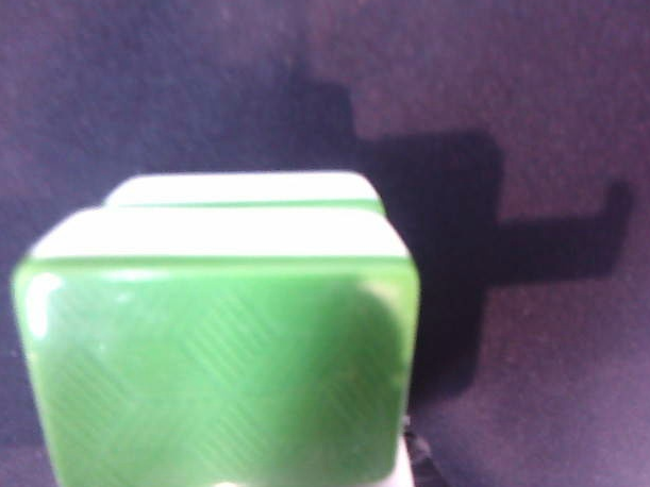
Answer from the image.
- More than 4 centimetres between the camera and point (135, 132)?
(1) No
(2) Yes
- (2) Yes
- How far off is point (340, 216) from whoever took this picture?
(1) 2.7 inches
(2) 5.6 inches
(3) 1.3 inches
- (1) 2.7 inches
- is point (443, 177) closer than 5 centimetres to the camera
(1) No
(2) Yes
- (1) No
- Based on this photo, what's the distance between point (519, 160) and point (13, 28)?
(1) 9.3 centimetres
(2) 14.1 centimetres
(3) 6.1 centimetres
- (1) 9.3 centimetres
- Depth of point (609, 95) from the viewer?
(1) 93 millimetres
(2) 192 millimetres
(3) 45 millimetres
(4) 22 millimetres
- (1) 93 millimetres
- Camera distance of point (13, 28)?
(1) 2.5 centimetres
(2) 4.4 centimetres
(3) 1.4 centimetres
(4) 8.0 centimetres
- (4) 8.0 centimetres
